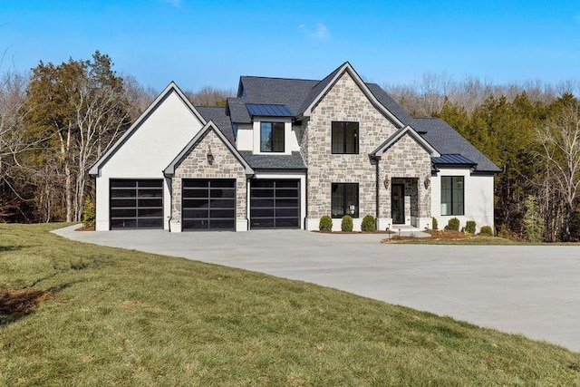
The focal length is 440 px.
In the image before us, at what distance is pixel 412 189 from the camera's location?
25062 millimetres

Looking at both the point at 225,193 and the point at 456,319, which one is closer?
the point at 456,319

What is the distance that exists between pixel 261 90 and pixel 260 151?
5.04m

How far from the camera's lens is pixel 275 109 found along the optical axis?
2511cm

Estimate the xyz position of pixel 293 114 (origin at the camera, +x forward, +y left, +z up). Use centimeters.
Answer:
(2488, -18, 446)

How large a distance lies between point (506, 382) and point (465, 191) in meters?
22.9

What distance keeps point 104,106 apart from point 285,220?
2280 cm

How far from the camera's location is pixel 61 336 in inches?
198

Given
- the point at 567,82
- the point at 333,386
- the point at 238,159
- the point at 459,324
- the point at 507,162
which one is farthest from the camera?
the point at 567,82

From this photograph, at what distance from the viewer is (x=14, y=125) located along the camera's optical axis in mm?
26625

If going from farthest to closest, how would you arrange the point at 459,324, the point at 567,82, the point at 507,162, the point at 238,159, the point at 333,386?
the point at 567,82 > the point at 507,162 > the point at 238,159 > the point at 459,324 > the point at 333,386

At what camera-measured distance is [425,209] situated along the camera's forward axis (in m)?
24.1

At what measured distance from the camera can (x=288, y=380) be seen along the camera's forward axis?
4.27 m

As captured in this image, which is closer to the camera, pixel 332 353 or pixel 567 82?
pixel 332 353

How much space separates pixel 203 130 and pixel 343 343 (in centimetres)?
1801

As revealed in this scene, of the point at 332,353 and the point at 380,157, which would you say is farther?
the point at 380,157

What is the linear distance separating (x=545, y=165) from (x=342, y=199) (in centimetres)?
1795

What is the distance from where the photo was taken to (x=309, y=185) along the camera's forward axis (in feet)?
77.7

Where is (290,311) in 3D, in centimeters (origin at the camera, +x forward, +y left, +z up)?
(660, -1, -177)

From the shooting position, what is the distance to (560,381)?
4.59 m

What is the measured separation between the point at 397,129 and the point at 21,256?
65.6 ft

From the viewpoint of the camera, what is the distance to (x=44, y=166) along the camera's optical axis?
35844mm

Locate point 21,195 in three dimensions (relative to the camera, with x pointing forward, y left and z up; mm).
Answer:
(33469, 20441, -138)
